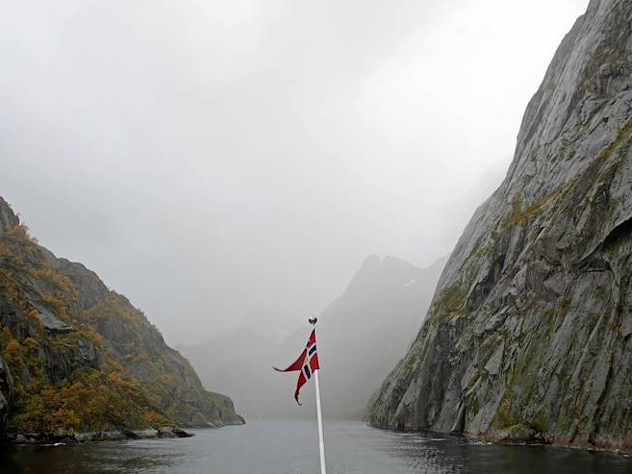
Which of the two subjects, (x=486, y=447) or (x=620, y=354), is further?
(x=486, y=447)

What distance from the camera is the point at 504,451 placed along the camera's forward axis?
5543cm

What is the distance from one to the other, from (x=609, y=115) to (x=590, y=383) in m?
45.6

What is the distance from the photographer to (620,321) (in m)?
52.2

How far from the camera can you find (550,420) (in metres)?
60.7

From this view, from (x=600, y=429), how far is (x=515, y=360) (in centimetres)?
2365

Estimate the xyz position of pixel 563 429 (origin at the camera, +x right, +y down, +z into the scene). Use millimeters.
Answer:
(29094, 22641, 57173)

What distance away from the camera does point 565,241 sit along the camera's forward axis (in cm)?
6791

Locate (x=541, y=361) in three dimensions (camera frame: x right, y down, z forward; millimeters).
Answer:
(30852, 17006, 66562)

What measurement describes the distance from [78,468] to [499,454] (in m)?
43.0

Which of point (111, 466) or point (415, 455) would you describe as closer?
point (111, 466)

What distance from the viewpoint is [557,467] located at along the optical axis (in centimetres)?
3916

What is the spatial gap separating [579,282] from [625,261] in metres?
10.3

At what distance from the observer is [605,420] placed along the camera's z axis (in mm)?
50430

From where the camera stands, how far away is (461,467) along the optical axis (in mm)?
44359

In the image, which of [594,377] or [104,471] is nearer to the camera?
[104,471]

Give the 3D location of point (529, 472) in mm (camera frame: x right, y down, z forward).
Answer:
(16856, 18602, 38324)

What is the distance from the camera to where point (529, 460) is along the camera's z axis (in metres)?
45.8

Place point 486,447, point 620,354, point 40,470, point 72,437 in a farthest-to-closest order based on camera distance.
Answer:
point 72,437, point 486,447, point 620,354, point 40,470

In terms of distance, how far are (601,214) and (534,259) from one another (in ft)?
54.8

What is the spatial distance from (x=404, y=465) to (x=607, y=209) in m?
39.6

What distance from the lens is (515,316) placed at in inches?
3143

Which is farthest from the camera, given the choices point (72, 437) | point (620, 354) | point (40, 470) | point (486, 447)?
point (72, 437)
